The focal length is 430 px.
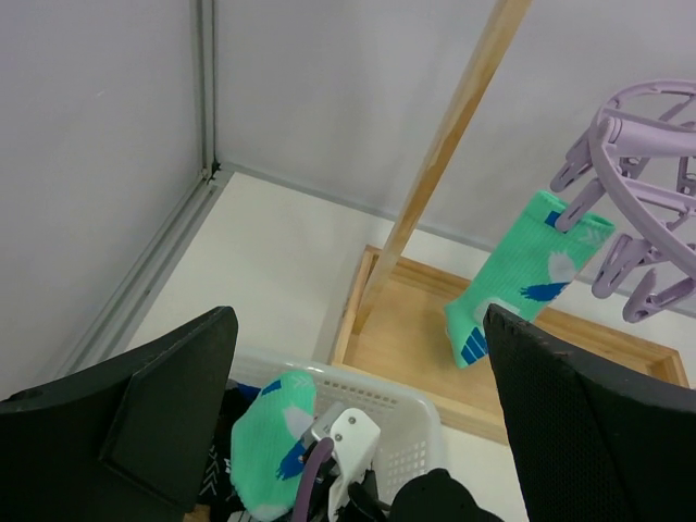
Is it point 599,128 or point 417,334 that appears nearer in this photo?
point 599,128

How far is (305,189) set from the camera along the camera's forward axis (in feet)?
2.773

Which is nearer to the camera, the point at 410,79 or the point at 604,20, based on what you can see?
the point at 604,20

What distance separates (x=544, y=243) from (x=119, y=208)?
1.793 ft

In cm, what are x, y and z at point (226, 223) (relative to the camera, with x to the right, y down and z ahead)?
(-22.0, -6.6, 73.5)

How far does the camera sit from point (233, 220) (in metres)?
0.742

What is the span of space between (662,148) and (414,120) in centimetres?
40.6

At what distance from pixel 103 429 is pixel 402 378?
57.9 cm

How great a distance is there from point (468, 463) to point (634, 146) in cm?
43.5

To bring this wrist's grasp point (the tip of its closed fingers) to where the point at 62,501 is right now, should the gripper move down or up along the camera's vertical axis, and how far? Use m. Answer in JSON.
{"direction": "down", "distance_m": 0.020}

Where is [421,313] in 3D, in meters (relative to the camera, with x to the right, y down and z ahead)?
(0.112, 0.086, 0.706)

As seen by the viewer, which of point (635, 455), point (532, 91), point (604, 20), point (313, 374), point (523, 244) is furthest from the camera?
point (532, 91)

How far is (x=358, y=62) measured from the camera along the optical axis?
655mm

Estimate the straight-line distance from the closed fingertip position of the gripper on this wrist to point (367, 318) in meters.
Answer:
0.474

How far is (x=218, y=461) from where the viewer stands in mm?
433

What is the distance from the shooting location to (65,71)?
0.415m

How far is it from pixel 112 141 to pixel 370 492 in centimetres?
49.9

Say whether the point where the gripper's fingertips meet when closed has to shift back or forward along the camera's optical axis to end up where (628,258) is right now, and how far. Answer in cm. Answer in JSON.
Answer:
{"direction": "forward", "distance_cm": 19.3}

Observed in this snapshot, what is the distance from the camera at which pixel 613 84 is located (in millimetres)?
599

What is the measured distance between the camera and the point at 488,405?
63.0 centimetres

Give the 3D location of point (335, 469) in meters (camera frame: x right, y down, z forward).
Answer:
(-0.013, 0.154, 0.314)

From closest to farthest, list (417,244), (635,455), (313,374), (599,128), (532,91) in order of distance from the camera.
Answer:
(635,455)
(599,128)
(313,374)
(532,91)
(417,244)

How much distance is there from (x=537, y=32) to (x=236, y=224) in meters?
0.543

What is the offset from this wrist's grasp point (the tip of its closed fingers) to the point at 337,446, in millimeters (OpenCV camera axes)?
(-13, 120, 169)

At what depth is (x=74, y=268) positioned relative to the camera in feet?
1.740

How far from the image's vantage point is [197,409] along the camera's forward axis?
0.115 metres

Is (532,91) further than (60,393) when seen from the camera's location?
Yes
